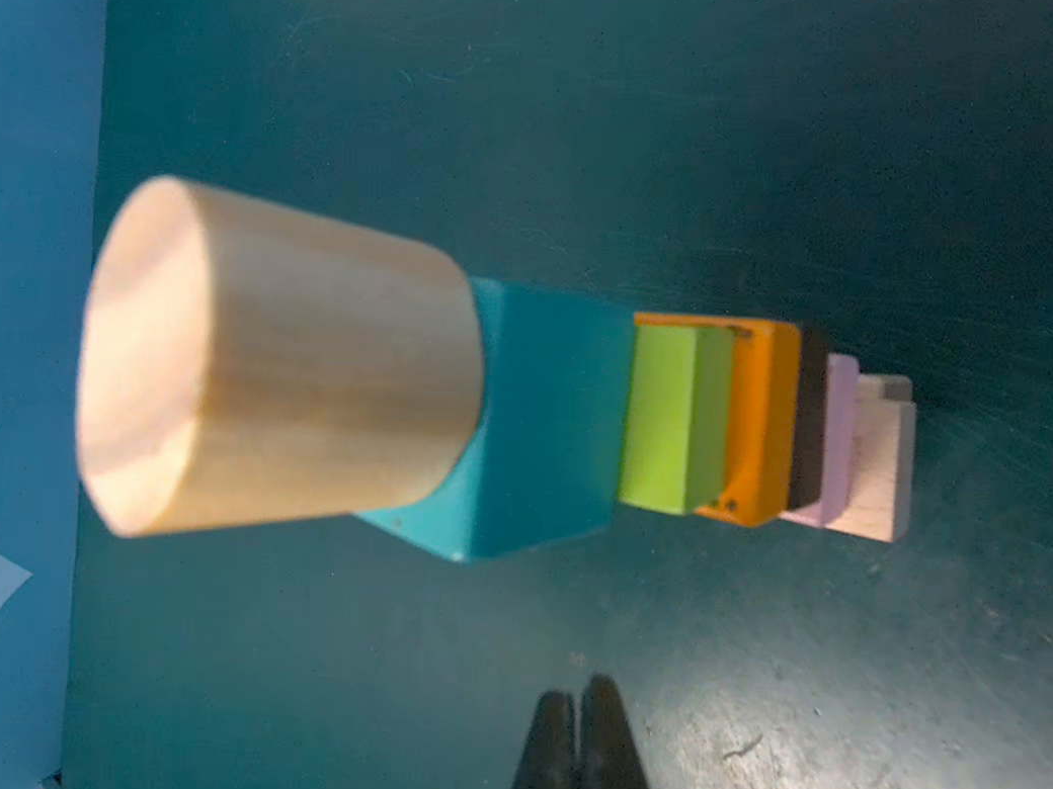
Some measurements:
**Question:** Comparing closeness to the camera, which of these claims is accurate: the lime green brick seen at column 670, row 452 is nearer or the tan cylinder seen at column 279, row 339 is nearer?
a. the tan cylinder is nearer b. the lime green brick is nearer
**Answer:** a. the tan cylinder is nearer

**Question:** Would `dist(the lime green brick seen at column 670, row 452) > dist(the tan cylinder seen at column 279, row 339)` evaluate to true, with dist measured from the camera?
a. no b. yes
**Answer:** b. yes

**Question:** Compared with panning right, does panning the camera left carry more or less chance of the tan cylinder seen at column 279, row 339 blocking the middle of the view?
a. more b. less
**Answer:** a. more

